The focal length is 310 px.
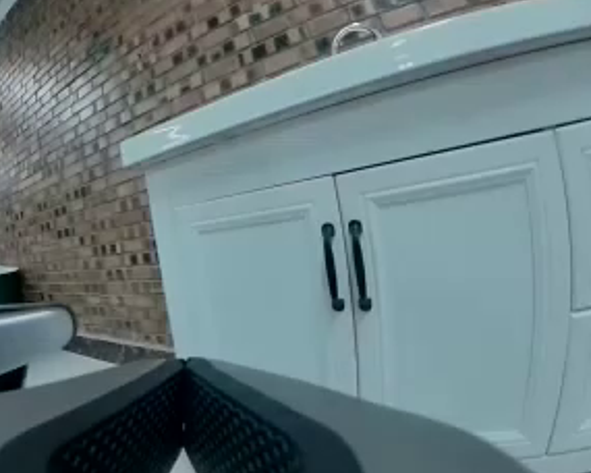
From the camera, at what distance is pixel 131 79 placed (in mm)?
1074

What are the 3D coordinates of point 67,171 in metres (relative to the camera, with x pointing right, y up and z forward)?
(-1.162, 0.335, 1.306)

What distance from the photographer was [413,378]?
1.517 ft

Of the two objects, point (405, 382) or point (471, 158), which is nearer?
point (471, 158)

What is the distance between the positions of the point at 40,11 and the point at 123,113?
3.739 feet

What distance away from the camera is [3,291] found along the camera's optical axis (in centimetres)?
155.1

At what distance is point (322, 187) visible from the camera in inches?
18.11

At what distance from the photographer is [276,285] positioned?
50.8 cm

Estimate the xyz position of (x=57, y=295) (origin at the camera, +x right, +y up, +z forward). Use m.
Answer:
(-1.417, -0.406, 1.534)

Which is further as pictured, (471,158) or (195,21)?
(195,21)

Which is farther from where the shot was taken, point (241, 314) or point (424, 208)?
point (241, 314)

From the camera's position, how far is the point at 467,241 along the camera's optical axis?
0.414 meters

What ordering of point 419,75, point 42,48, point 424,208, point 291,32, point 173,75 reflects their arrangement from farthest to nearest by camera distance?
1. point 42,48
2. point 173,75
3. point 291,32
4. point 424,208
5. point 419,75

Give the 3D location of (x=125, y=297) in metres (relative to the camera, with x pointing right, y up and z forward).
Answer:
(-0.774, -0.307, 1.311)

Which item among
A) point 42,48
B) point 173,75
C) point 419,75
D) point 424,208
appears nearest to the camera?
point 419,75

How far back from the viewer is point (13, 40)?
1.312m

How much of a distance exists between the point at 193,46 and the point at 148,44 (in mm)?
241

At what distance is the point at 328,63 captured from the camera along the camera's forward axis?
0.386 metres

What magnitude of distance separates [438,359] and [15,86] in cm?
247.9

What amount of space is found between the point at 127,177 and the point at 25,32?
4.743 feet

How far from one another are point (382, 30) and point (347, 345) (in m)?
0.805

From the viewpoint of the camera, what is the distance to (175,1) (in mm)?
944

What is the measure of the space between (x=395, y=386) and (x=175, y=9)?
1.316 metres
